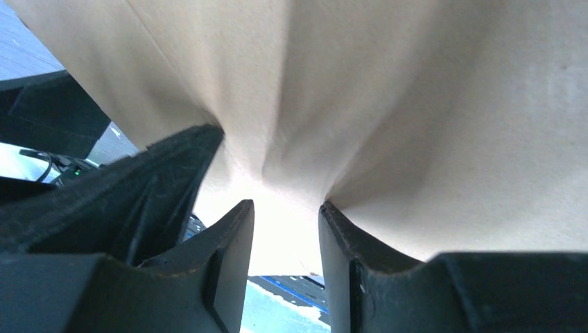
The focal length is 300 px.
distance camera the spot at pixel 482,69
In inches, please. Tell me briefly.
Answer:
Approximately 3.3 inches.
Range to the spot at pixel 338,135? In inches, please. Answer in a sentence.
Answer:
The depth is 4.7 inches.
What is the depth value of the spot at pixel 322,304? In inches, please. Tell me briefly.
Answer:
16.3 inches.
Give me the range from the camera to the spot at pixel 367,211. In inches, please. Answer in a sentence.
Answer:
The spot at pixel 367,211 sits about 5.6 inches away.
The spot at pixel 469,152 — depth? In inches, please. Tell me briefly.
Answer:
Depth: 4.1 inches.
